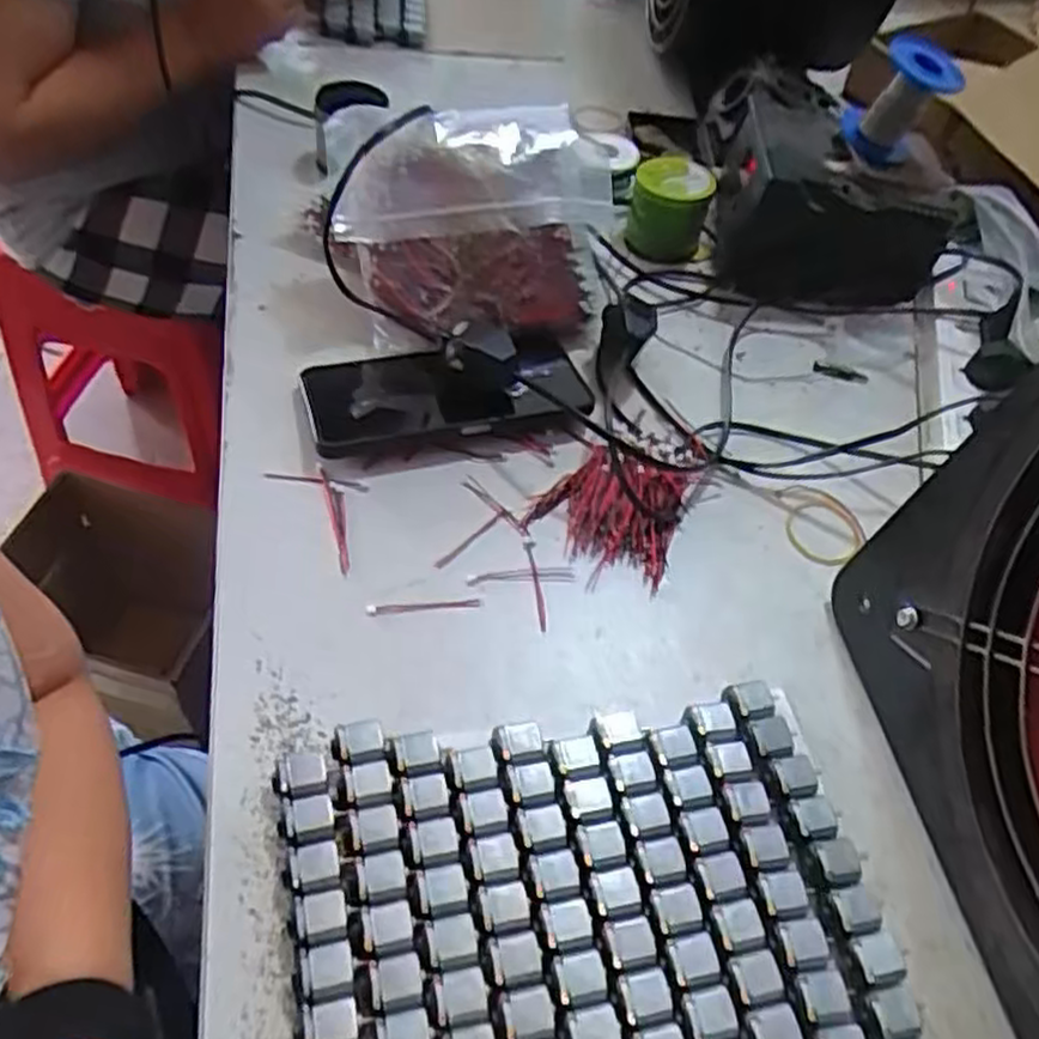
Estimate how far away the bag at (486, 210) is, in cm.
55.6
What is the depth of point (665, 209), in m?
0.635
